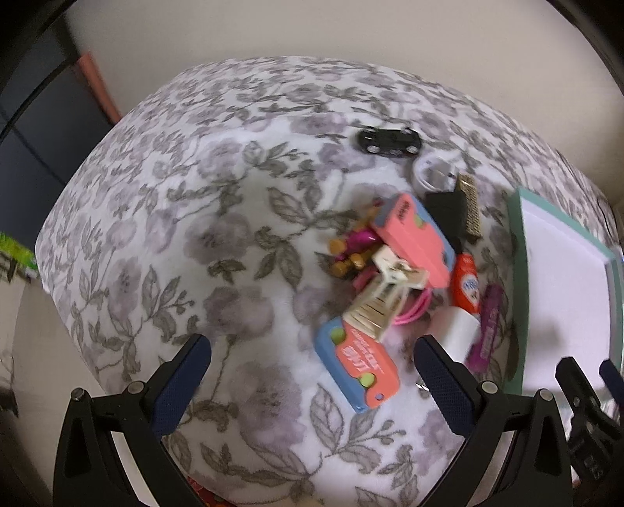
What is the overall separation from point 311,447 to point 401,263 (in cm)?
14.8

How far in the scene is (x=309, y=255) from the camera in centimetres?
20.1

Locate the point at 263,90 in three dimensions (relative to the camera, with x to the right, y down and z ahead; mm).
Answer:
(-82, -308, 325)

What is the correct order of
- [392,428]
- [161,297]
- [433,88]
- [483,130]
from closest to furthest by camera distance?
[392,428] → [161,297] → [483,130] → [433,88]

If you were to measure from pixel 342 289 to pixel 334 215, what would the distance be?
70mm

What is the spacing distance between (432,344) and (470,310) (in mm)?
97

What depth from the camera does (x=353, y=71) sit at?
1.101 ft

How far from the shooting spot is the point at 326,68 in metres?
0.347

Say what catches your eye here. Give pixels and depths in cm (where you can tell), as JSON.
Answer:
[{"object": "black toy car", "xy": [388, 142], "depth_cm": 22.1}, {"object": "black block", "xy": [445, 215], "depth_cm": 17.4}, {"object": "cream clip", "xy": [387, 288], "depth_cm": 14.0}, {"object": "coiled white cable", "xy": [432, 171]}, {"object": "orange bottle", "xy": [465, 285], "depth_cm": 16.3}, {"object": "white box", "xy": [459, 332], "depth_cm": 13.0}]

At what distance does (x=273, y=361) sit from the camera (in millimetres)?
171

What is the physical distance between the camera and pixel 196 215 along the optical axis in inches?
8.99

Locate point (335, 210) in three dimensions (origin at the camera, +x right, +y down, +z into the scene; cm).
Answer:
(2.3, -5.4, 21.6)

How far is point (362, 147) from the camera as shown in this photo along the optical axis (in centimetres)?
22.8

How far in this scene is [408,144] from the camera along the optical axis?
21.5cm

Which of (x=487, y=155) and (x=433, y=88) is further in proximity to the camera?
(x=433, y=88)

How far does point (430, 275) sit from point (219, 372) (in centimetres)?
17.3

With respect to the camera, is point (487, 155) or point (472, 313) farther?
point (487, 155)

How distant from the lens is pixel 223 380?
0.167 metres
